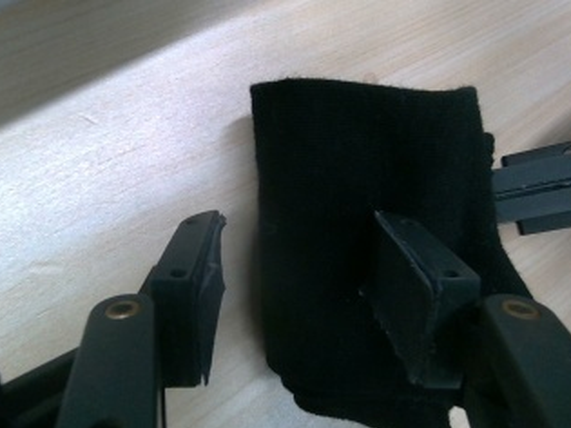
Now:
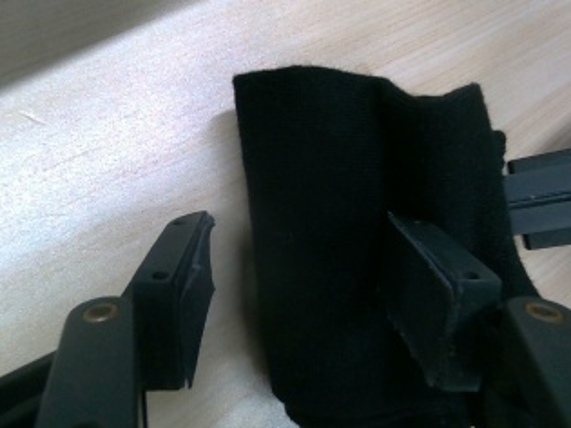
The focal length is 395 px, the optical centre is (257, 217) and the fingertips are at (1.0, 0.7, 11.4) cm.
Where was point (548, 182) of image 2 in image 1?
[537, 173]
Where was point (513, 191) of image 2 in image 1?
[507, 181]
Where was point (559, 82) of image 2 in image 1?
[548, 89]
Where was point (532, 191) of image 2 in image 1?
[523, 181]
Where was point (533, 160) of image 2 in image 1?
[523, 155]
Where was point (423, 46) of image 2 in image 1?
[424, 57]
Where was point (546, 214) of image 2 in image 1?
[536, 202]
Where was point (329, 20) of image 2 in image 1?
[341, 35]
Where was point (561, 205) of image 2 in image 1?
[548, 194]
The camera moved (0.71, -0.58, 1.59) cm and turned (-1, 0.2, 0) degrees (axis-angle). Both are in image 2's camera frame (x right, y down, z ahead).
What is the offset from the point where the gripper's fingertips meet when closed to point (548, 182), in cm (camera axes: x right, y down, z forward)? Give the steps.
Match in image 1: (537, 173)
Lens distortion: small, but the point shifts too little to triangulate reliably
Depth ≈ 12.8 cm
Right of the camera = (x - centre x) × depth / focal length = (548 - 257) × 12.8 / 395 = 9.4 cm
Down from the camera = (y - centre y) × depth / focal length = (182 - 217) × 12.8 / 395 = -1.1 cm
From the fingertips = (right, down, depth) - fingertips = (9.4, -1.1, 12.8) - (1.0, 0.7, 11.4) = (8.4, -1.8, 1.4) cm
Between the fingers? no
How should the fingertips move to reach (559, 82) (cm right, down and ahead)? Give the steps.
Match in image 1: (548, 89)
Lens distortion: small
Corrected for the turn = (548, 89) rotated by (1, -0.2, 0) degrees = (548, 82)
Disparity in x = 548 - 559 = -11 px
Pixels from centre = 548 - 257 = 291 px
Depth = (focal length × move right - pixels from centre × move ahead) / disparity = (395 × 0.71 - 291 × 1.59) / (-11) = (280.45 - 462.69) / (-11) = -182.24 / (-11) = 16.6 cm
Right of the camera ≈ 12.8 cm
Down from the camera ≈ -5.8 cm
From the fingertips = (right, down, depth) - fingertips = (12.8, -5.8, 16.6) - (1.0, 0.7, 11.4) = (11.8, -6.5, 5.2) cm
Between the fingers? no
